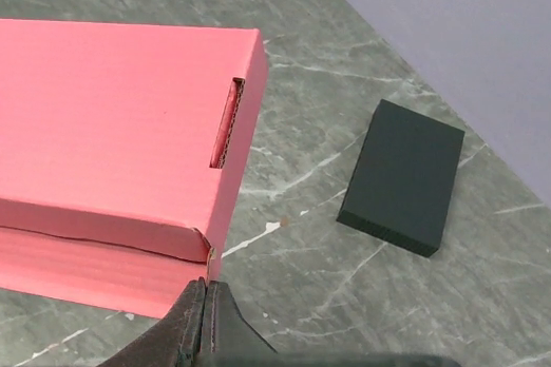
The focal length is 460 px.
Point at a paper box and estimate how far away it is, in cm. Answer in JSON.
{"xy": [74, 191], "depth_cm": 14.6}
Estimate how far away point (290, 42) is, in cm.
57.9
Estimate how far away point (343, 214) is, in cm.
45.8
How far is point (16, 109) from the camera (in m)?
0.16
